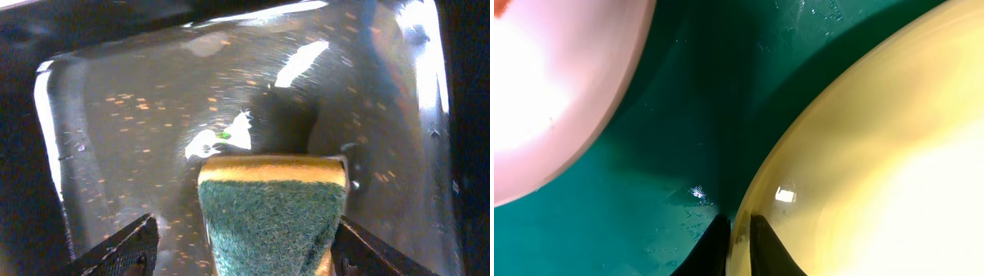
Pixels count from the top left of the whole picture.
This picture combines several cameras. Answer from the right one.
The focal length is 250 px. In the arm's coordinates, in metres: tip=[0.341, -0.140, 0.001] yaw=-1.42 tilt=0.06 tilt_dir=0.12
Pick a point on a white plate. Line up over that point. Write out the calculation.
White plate: pixel (540, 91)
Spot straight below the gripper: (737, 226)
Error right in the picture ≈ -0.059 m
Error up in the picture ≈ 0.051 m
Picture right, in the arm's axes = (cos(yaw), sin(yaw)) = (cos(-1.42), sin(-1.42)) = (0.150, -0.989)
Picture up, in the arm's axes = (-sin(yaw), cos(yaw)) = (0.989, 0.150)
Move = error right × picture right + error up × picture up = -0.059 × (0.150, -0.989) + 0.051 × (0.989, 0.150) = (0.042, 0.066) m
Target = tip + move = (0.341, -0.140) + (0.042, 0.066) = (0.383, -0.074) m
Distance to move = √(0.042² + 0.066²) = 0.078 m
Lined up to begin with (within 0.02 m)? 0.078 ≥ 0.02, so no
